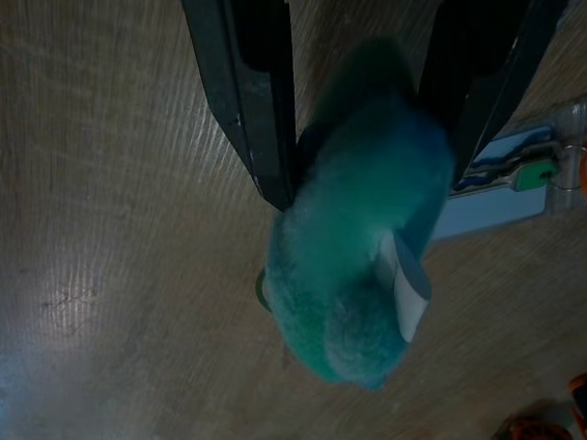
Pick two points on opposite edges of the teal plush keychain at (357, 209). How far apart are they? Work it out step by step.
True span: about 2.9 cm
Edges: (295, 197), (434, 225)
Apparent span = sqrt((434 - 295)^2 + (225 - 197)^2) = 142 px
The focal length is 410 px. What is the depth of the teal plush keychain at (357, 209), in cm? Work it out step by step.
Distance = focal length * true span / apparent span = 410 * 2.9 / 142 = 8.4 cm
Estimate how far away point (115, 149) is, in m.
0.162
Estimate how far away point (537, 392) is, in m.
0.370
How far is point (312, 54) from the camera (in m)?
0.139
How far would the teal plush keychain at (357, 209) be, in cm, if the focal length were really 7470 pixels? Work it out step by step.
Distance = focal length * true span / apparent span = 7470 * 2.9 / 142 = 152.6 cm
